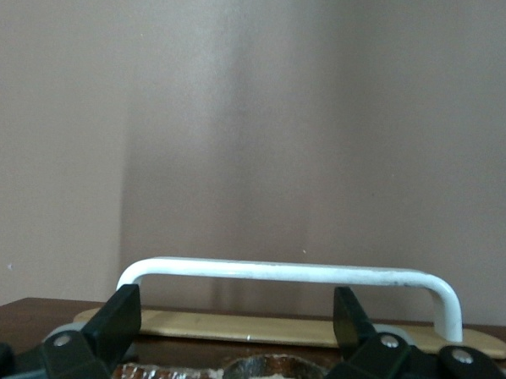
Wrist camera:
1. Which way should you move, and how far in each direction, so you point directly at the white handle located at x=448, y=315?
You point straight at the white handle located at x=448, y=315 after moving 10.4 cm right and 0.5 cm down.
